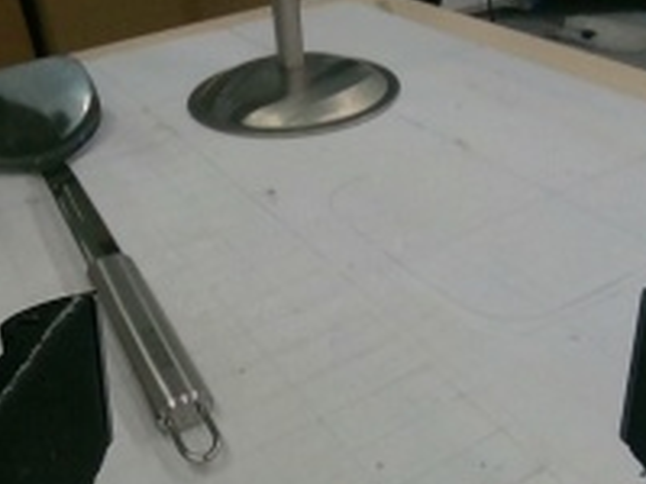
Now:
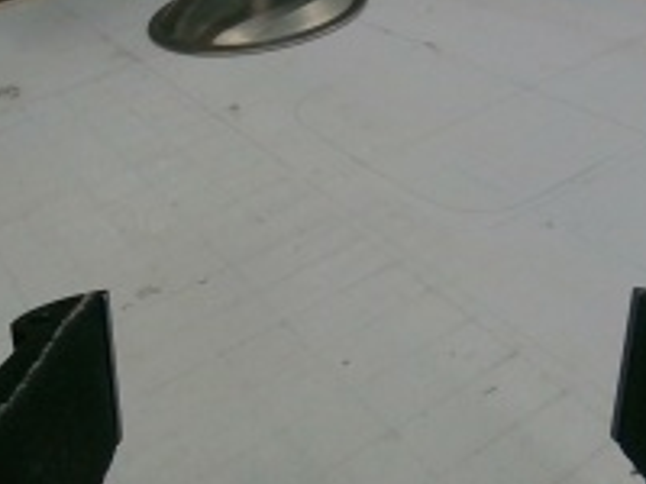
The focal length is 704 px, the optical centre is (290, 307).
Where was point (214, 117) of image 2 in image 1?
[252, 200]
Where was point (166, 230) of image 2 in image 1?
[205, 314]
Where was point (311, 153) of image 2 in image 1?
[346, 245]
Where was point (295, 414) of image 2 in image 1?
out of view
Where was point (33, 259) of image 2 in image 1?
hidden
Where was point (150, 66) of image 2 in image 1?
[189, 142]
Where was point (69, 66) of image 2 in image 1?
[111, 135]
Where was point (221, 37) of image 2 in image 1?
[256, 117]
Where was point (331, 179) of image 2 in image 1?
[365, 273]
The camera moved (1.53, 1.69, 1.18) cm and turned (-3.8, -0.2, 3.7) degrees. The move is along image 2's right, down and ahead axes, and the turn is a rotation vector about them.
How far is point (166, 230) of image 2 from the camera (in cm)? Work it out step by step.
Match in image 1: (205, 314)
Lens distortion: small
Without the rotation = (205, 314) rotated by (3.8, 0.2, -3.7) degrees = (207, 273)
Parallax in y = 273 - 230 = 43 px
Pixels from centre = 273 - 307 = -34 px
Depth = (focal length × move down - pixels from centre × move ahead) / parallax = (704 × 1.69 - (-34) × 1.18) / 43 = (1189.76 - (-40.12)) / 43 = 1229.88 / 43 = 28.6 cm
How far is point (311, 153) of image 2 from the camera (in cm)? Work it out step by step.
Match in image 1: (346, 245)
Lens distortion: small
Without the rotation = (346, 245) rotated by (3.8, 0.2, -3.7) degrees = (343, 194)
Parallax in y = 194 - 153 = 41 px
Pixels from centre = 194 - 307 = -113 px
Depth = (focal length × move down - pixels from centre × move ahead) / parallax = (704 × 1.69 - (-113) × 1.18) / 41 = (1189.76 - (-133.34)) / 41 = 1323.1 / 41 = 32.3 cm
